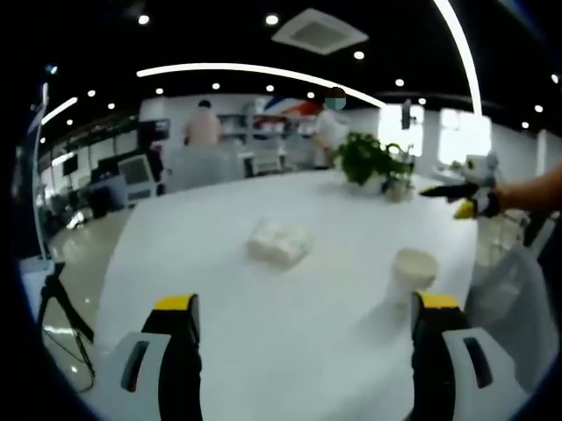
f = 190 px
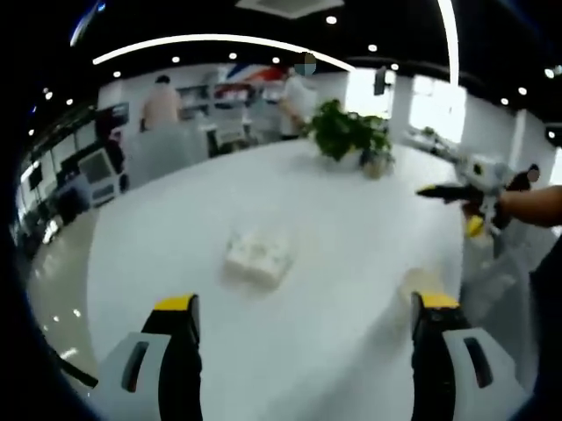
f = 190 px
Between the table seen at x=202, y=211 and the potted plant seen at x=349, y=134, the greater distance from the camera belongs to the potted plant.
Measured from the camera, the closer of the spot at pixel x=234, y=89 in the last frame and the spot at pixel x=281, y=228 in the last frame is the spot at pixel x=281, y=228 in the last frame.
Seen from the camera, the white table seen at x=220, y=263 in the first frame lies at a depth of 37 cm.
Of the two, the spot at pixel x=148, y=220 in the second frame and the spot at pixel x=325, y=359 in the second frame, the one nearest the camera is the spot at pixel x=325, y=359 in the second frame.
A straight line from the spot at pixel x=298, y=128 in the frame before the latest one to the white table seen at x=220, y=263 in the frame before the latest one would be 575 cm long.
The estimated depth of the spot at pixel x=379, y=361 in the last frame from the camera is 20 cm.
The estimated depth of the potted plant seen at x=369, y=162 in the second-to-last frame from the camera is 76 cm.
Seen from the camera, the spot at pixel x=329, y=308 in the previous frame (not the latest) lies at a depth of 28 cm.
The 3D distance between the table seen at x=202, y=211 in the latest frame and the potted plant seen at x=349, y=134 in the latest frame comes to 59 cm.
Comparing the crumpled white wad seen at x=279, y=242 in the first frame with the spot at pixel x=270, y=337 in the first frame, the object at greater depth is the crumpled white wad seen at x=279, y=242 in the first frame.
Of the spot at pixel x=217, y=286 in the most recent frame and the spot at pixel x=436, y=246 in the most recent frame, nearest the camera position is the spot at pixel x=217, y=286 in the most recent frame.
